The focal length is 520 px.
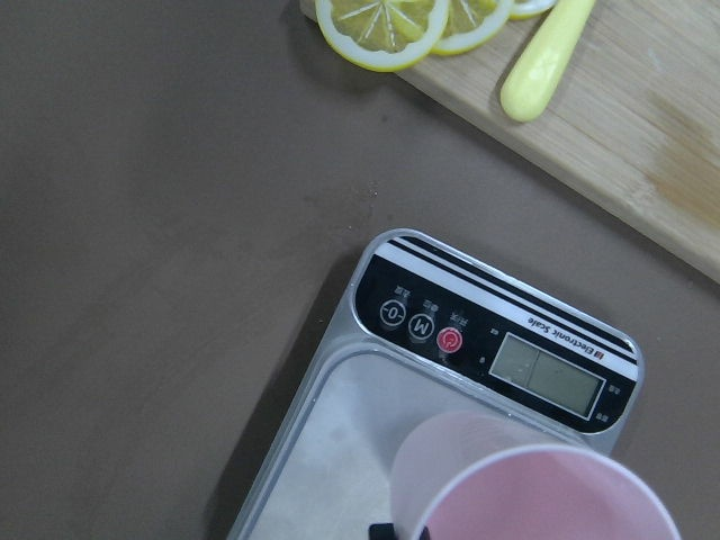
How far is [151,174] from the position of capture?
0.24 meters

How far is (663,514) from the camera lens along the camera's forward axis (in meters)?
0.17

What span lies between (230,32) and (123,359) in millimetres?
162

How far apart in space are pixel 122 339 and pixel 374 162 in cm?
14.6

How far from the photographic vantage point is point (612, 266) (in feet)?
0.88

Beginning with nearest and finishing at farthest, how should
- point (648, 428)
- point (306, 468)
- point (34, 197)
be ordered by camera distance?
point (306, 468) → point (34, 197) → point (648, 428)

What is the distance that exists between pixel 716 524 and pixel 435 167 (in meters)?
0.24

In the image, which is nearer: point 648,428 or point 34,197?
point 34,197

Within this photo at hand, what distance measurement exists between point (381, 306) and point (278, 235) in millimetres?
61

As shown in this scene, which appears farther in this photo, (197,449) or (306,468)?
(197,449)

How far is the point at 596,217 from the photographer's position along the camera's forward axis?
10.56 inches

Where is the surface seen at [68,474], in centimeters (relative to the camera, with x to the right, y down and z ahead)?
(-13.8, 9.5, 24.5)

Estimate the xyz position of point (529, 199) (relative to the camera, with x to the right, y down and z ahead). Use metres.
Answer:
(0.085, -0.037, 0.265)

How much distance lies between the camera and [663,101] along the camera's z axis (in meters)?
0.25

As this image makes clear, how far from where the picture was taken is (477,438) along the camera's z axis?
18.1cm

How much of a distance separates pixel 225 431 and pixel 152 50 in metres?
0.18

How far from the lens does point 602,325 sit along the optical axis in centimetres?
24.8

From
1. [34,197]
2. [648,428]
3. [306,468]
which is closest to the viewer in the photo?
[306,468]

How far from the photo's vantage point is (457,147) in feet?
0.85

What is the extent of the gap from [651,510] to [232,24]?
0.26m

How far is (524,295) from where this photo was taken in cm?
24.4

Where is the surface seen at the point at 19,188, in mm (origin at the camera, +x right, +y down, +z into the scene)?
(-157, -39, 239)
